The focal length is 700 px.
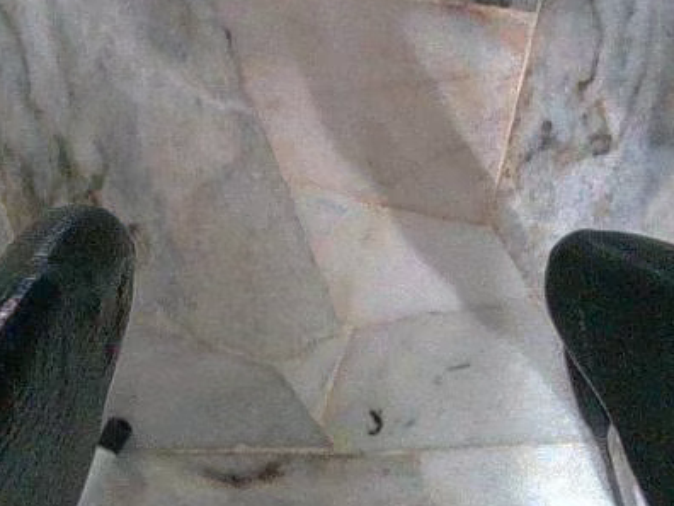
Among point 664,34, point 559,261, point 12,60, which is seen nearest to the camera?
point 559,261

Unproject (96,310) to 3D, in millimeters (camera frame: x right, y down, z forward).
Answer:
(-30, 7, 84)

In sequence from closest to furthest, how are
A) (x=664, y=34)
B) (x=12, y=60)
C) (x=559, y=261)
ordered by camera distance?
(x=559, y=261) < (x=664, y=34) < (x=12, y=60)

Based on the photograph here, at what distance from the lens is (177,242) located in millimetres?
708

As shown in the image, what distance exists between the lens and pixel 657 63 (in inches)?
24.09

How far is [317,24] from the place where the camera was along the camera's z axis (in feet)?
2.212

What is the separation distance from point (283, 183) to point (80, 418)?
608mm

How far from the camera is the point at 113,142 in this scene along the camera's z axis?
723 millimetres

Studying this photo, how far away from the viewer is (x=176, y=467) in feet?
2.324

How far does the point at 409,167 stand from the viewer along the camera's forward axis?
2.151ft

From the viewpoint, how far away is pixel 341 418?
0.677 metres

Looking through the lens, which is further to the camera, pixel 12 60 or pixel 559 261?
pixel 12 60

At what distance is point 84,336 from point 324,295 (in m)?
0.597

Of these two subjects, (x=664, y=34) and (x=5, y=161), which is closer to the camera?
(x=664, y=34)

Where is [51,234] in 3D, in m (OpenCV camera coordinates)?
(-0.035, -0.002, 0.083)

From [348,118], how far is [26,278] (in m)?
0.612

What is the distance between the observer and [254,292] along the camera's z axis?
0.692 m

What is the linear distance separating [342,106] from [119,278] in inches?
23.45

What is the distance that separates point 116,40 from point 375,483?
1.733ft

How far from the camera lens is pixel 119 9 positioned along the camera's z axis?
72.1cm

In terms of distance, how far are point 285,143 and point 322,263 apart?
0.124m

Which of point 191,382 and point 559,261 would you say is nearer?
point 559,261

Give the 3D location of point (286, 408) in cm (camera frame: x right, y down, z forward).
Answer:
(-5.0, 15.3, 68.7)
